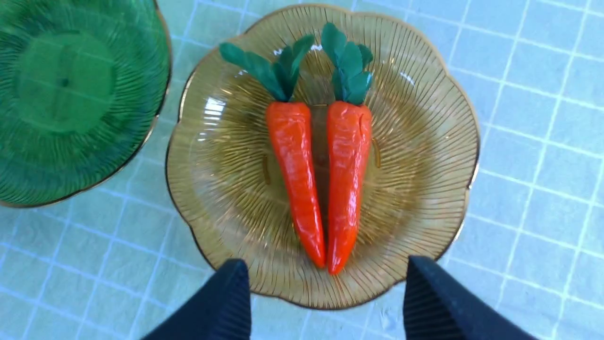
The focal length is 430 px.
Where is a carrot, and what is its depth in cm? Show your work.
Location: (349, 114)
Opposite edges: (346, 41), (352, 250)
Apparent size = √((352 − 346)² + (250 − 41)²) = 209 px
Physical size ≈ 16.7 cm
Depth = focal length × physical size / apparent size = 430 × 16.7 / 209 = 34.4 cm
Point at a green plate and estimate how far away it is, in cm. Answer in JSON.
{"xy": [85, 48], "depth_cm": 40.6}
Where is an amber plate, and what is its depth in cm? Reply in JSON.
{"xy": [223, 176], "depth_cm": 37.3}
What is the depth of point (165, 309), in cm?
37.5
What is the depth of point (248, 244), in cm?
36.3
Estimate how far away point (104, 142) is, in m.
0.388
